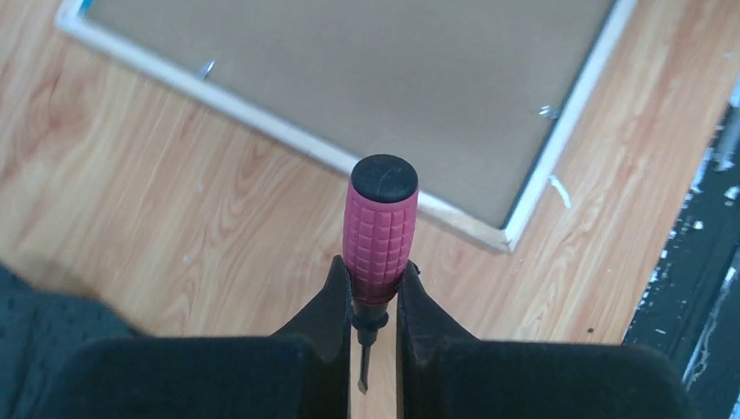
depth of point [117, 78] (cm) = 36
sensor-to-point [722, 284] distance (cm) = 35
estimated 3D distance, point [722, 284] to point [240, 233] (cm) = 44
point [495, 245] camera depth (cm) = 34
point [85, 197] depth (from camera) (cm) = 35
